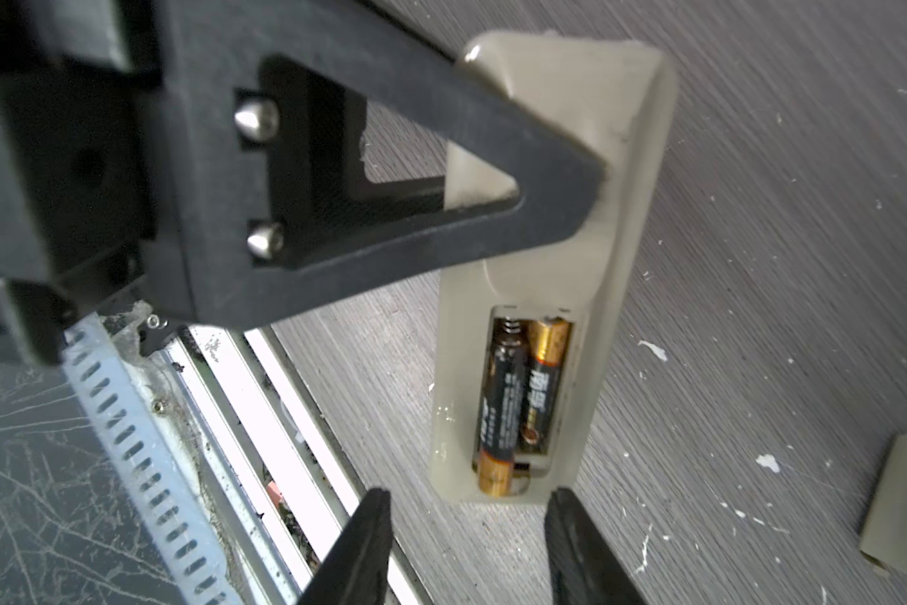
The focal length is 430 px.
<question>Should you shift left or right to be lined up with the loose cover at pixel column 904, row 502?</question>
<answer>Right</answer>
<question>Compute the distance along the gripper's forward axis from the finger tips to the loose cover.</question>
<answer>0.071 metres</answer>
